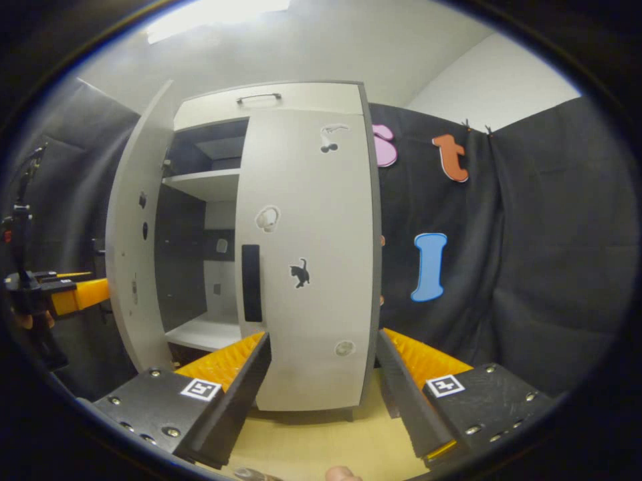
**Question:** Which is at less depth: the point at (215, 124) or the white shelf at (203, 184)?
**Answer:** point at (215, 124)

**Question:** Which object, the point at (388, 111) or the cat sticker at (297, 273), has more distance to the camera?
**Answer:** point at (388, 111)

**Question:** From where the camera stands, is the point at (396, 184) or the point at (359, 252) closer?
**Answer:** point at (359, 252)

**Question:** Quick one: the point at (385, 91) nearer the lens than the point at (176, 172)?
**Answer:** No.

**Question:** Distance of the point at (359, 252) relative to the white shelf at (203, 184), in inches?
**Answer:** 16.3

**Question:** If I'm looking through this camera, how far away is the point at (481, 218), in inches?
**Answer:** 28.0

**Question:** What distance separates the cat sticker at (297, 273) from the point at (385, 91), in inches?
**Answer:** 73.8

